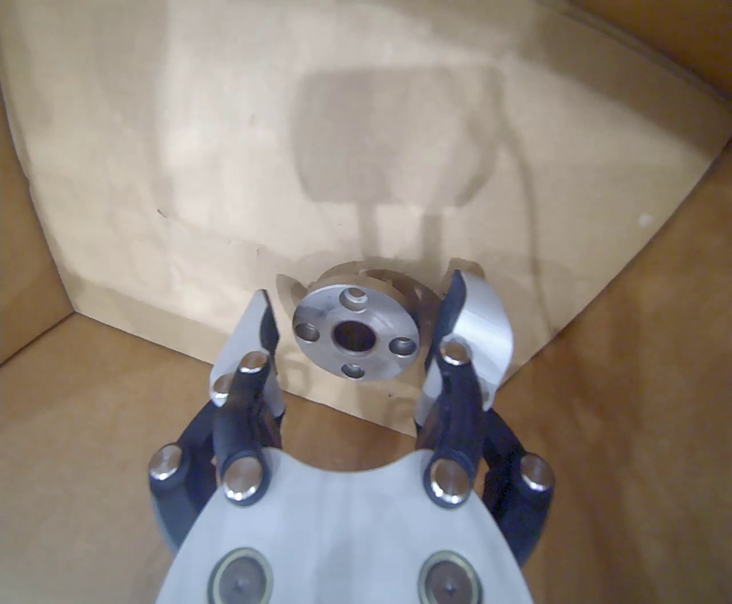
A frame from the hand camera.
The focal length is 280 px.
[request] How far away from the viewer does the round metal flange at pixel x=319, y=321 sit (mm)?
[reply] 111 mm
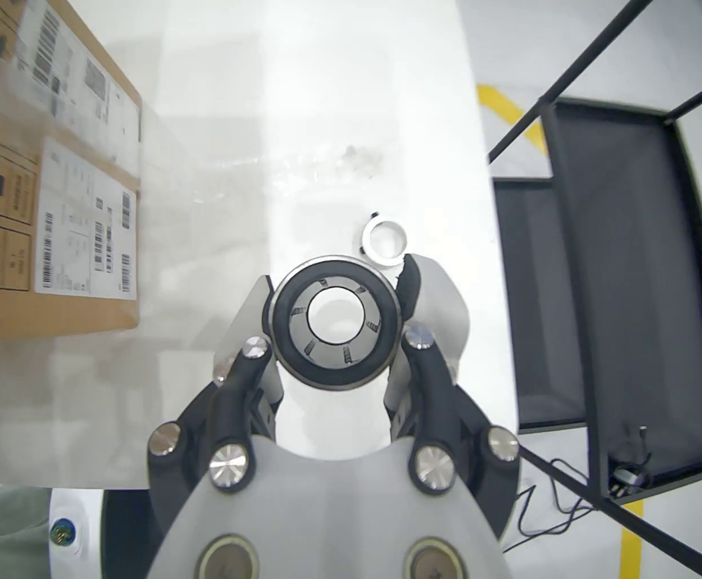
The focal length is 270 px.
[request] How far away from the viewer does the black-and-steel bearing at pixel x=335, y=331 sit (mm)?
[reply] 256 mm
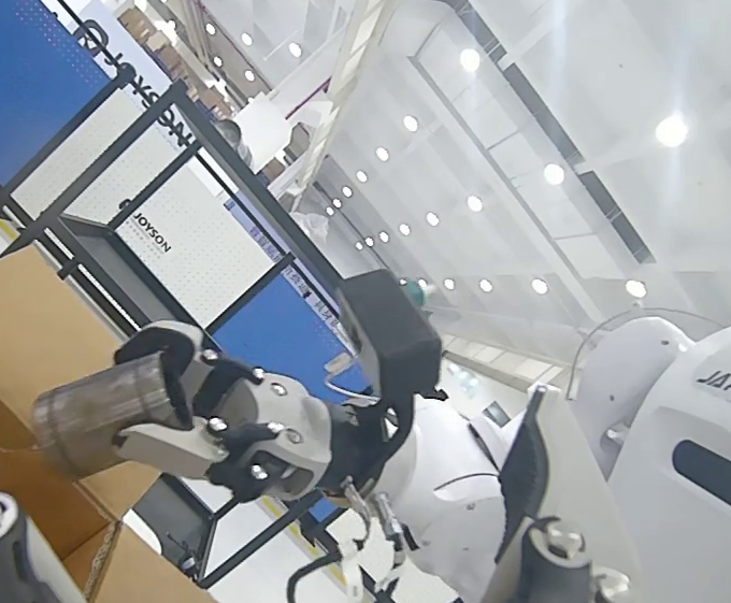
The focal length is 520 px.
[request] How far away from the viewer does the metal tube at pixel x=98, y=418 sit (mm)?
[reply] 229 mm
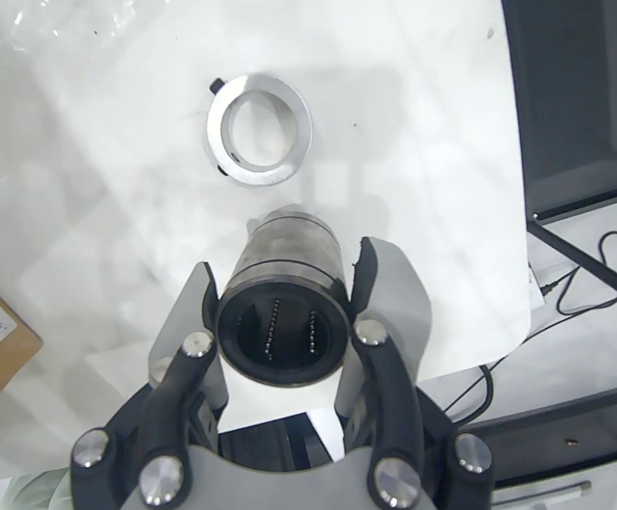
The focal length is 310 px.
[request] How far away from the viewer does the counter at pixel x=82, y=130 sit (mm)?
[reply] 155 mm
